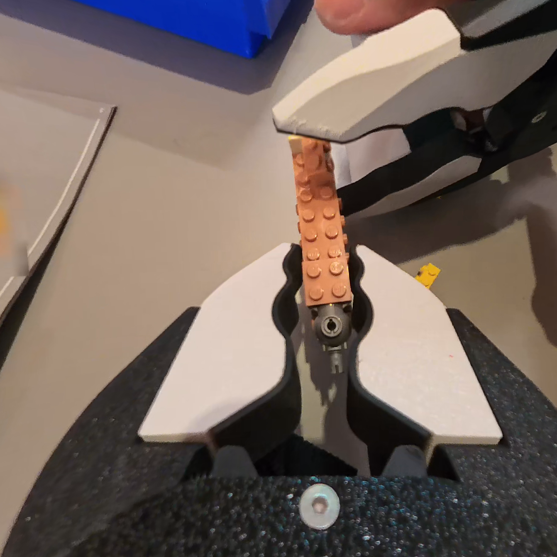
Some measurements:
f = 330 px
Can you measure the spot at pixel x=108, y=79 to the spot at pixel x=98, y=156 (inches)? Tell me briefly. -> approx 2.4 inches
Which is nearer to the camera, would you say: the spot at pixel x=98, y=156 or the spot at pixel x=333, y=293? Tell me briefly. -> Looks like the spot at pixel x=333, y=293.
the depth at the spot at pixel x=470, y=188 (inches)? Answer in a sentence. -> The spot at pixel x=470, y=188 sits about 8.2 inches away.
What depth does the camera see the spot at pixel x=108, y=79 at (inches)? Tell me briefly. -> Roughly 9.9 inches from the viewpoint.
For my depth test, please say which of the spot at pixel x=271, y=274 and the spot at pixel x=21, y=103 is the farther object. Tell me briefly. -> The spot at pixel x=21, y=103.
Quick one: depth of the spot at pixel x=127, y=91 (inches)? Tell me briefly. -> About 9.7 inches from the camera.
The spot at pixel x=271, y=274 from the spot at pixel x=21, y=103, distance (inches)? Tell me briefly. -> Roughly 9.6 inches in a straight line.
